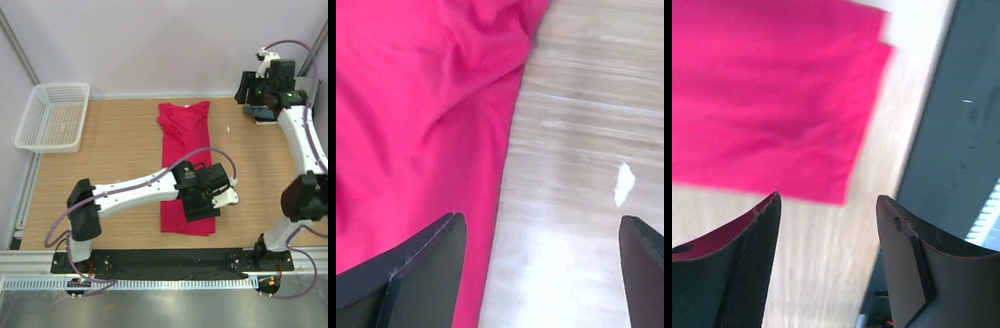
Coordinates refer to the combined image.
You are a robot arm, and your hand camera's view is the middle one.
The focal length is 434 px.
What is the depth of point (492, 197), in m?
0.32
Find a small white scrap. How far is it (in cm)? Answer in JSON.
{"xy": [623, 186], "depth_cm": 31.1}
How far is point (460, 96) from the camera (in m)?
0.31
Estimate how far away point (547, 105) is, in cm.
31.6
